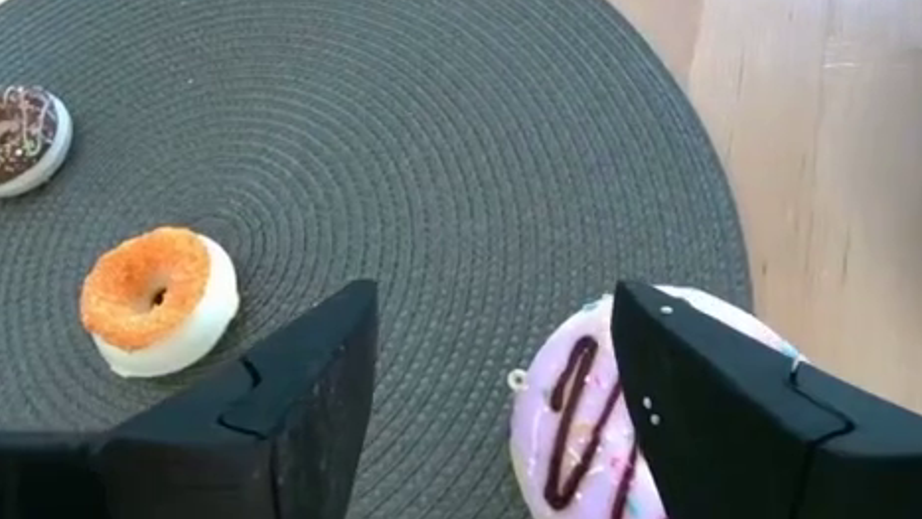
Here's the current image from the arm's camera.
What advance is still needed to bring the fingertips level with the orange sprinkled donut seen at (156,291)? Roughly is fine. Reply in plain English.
The orange sprinkled donut seen at (156,291): 91 millimetres.
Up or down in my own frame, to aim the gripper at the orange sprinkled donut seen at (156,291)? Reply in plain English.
You'd move down.
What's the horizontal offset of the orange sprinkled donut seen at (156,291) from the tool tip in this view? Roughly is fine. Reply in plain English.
About 104 millimetres left, I think.
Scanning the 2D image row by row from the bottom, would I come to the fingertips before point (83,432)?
No.
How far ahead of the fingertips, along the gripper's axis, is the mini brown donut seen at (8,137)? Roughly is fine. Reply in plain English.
About 150 millimetres.
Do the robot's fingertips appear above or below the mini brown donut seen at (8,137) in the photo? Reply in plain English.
In the photo, the robot's fingertips are below the mini brown donut seen at (8,137).
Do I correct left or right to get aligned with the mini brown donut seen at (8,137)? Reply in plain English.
Left, no doubt.
